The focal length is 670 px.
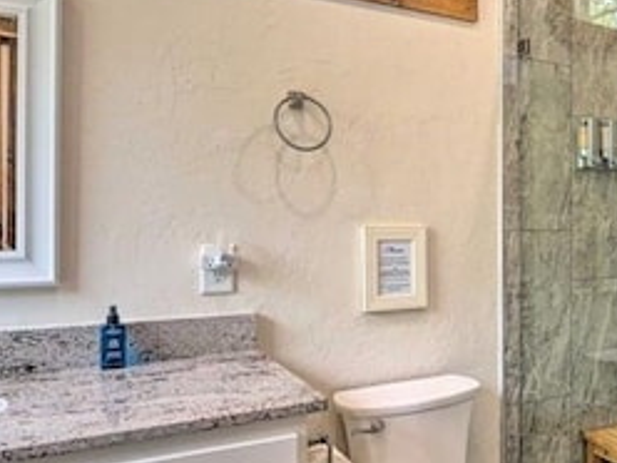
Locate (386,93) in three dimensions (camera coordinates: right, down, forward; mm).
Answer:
(244, -410, 1996)

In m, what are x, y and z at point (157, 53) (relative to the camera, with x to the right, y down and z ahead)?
(-0.34, -0.44, 1.81)

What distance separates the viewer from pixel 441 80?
2.05 meters

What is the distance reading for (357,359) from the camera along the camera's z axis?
6.49 feet

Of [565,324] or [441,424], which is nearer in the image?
[441,424]

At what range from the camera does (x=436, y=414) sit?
1.85 meters

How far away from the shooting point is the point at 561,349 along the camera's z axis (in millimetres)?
2206

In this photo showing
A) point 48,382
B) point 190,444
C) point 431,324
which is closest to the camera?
point 190,444

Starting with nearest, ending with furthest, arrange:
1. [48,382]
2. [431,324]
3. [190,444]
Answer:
[190,444] < [48,382] < [431,324]

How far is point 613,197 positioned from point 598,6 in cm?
67

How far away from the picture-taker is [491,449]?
2142mm

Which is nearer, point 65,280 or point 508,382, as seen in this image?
point 65,280

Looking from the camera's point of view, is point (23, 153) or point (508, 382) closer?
point (23, 153)

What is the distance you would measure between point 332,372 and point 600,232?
1.05 meters

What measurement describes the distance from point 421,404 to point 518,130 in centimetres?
95

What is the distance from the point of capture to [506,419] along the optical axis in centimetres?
215

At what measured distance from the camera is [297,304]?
75.7 inches

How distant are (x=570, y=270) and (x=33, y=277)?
157 centimetres

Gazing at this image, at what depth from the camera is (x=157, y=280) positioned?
1.81 m

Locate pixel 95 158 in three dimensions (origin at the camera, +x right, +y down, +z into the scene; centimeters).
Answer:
(-47, -18, 178)

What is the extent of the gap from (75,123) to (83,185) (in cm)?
15

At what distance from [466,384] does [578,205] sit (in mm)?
766

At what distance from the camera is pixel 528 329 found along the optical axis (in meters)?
2.17
